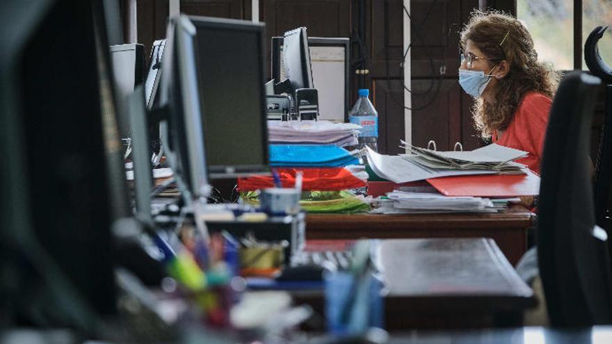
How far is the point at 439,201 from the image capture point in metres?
3.75

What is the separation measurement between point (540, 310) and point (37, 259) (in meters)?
1.90

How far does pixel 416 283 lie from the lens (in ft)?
7.55

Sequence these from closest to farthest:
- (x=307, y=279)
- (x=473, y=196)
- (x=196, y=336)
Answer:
(x=196, y=336) < (x=307, y=279) < (x=473, y=196)

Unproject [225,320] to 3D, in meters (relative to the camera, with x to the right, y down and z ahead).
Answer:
(-0.06, 0.12, 1.27)

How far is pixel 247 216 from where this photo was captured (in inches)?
108

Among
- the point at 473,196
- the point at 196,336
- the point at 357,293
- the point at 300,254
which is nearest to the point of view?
the point at 196,336

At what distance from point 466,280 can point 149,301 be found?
914mm

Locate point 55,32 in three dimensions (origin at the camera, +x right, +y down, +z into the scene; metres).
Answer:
(-0.22, -0.12, 1.42)

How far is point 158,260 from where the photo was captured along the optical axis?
1988mm

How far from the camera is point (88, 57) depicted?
1455 mm

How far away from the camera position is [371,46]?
1220 cm

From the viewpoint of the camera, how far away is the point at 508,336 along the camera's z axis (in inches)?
65.4

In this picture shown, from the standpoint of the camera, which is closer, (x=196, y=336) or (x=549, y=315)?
(x=196, y=336)

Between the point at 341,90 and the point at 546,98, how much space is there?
47.9 inches

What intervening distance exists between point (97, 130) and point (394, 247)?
5.11 ft

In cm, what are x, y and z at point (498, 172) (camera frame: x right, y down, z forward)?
(49, 0, 413)

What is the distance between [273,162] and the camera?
4.19m

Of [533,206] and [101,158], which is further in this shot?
[533,206]

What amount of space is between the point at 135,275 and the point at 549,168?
2.98 feet

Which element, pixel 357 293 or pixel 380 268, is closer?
pixel 357 293

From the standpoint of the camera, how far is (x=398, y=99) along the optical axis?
12.3 m

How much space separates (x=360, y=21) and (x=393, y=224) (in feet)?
28.4
